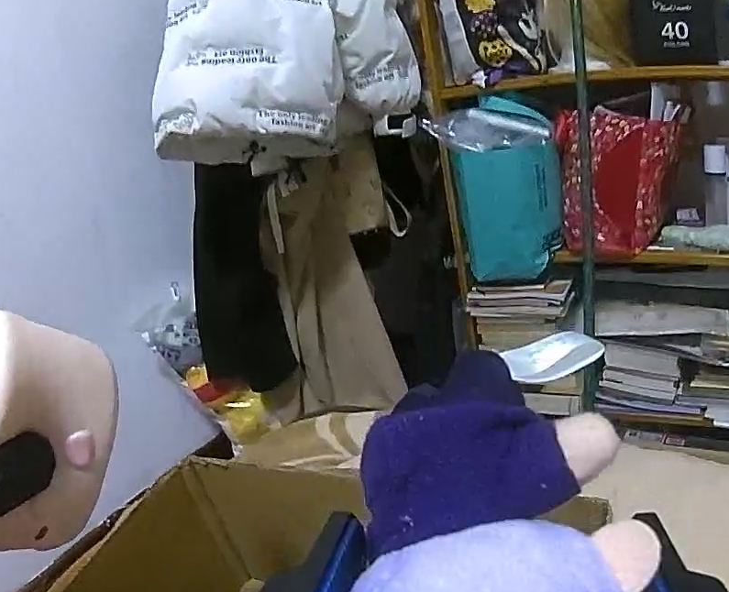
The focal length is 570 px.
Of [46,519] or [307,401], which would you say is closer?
[46,519]

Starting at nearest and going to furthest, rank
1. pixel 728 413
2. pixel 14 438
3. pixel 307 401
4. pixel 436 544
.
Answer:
pixel 436 544 → pixel 14 438 → pixel 728 413 → pixel 307 401

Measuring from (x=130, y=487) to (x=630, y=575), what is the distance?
130.4 centimetres

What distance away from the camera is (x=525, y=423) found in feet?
0.336

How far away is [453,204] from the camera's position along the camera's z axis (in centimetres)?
102.7

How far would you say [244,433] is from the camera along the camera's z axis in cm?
118.4

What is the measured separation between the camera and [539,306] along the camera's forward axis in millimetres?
997

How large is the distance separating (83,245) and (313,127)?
23.42 inches

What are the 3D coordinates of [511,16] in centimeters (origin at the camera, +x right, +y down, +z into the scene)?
(23.1, -50.9, 90.3)

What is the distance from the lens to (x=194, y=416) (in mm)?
1300

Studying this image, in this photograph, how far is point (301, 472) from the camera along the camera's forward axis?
28.1 centimetres

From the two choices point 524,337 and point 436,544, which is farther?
point 524,337

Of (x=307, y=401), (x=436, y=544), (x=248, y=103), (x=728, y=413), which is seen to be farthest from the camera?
(x=307, y=401)

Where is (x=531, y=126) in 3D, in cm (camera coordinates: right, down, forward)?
(26.8, -29.3, 90.1)

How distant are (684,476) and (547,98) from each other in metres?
0.747

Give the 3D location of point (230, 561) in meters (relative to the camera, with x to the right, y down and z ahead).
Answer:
(-0.096, 0.169, 0.339)

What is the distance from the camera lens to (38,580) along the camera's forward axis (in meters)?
0.959

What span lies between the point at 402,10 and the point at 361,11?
105 mm

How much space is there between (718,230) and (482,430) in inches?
37.46

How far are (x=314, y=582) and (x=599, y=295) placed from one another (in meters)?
1.007

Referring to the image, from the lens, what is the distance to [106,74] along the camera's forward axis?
109.7 cm

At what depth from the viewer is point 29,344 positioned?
15.6 cm

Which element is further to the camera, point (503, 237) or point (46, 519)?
point (503, 237)
